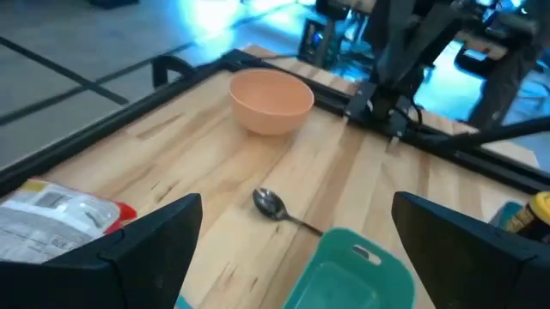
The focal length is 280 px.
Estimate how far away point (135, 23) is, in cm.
295.6
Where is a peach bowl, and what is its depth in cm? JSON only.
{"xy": [271, 101], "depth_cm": 54.3}
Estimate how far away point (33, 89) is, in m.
1.893
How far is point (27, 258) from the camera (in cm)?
24.5
